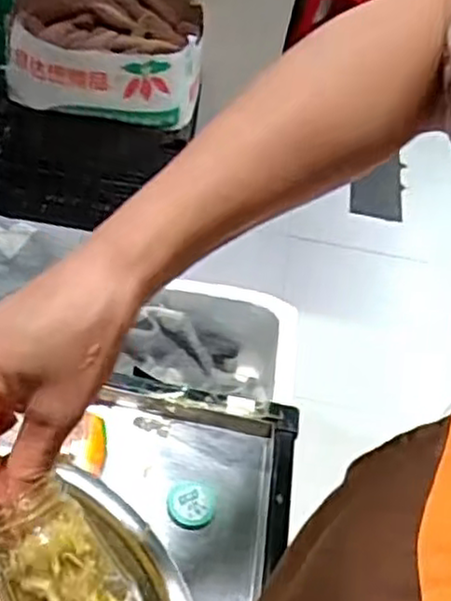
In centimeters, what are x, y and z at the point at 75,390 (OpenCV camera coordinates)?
(-6.2, 3.7, 28.2)

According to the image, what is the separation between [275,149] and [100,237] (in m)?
0.09

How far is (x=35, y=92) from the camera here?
188.0 centimetres

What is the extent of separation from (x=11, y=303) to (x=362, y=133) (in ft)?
0.62

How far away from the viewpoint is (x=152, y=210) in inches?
11.94

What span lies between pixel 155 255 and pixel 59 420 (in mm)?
80

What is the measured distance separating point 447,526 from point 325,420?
1.81 metres

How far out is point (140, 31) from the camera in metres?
2.00

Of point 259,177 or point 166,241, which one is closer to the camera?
point 166,241

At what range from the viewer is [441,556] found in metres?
0.21

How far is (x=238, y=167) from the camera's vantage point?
0.32 m

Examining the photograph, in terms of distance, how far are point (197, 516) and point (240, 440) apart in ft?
0.37

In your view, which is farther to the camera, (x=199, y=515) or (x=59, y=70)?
(x=59, y=70)

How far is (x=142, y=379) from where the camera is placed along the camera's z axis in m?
0.79

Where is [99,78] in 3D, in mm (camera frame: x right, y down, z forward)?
(-330, -570, 1835)

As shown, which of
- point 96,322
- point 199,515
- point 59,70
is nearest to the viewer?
point 96,322

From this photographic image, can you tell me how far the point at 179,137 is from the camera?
2.03 m

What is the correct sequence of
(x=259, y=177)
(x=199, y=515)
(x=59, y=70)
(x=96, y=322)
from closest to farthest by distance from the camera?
1. (x=96, y=322)
2. (x=259, y=177)
3. (x=199, y=515)
4. (x=59, y=70)

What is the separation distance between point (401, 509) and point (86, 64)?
175.2 centimetres

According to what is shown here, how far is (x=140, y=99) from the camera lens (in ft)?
6.23

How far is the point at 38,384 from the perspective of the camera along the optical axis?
27.6cm

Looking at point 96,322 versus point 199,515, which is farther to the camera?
point 199,515

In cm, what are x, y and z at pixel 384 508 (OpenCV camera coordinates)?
(5.2, 7.0, 24.1)
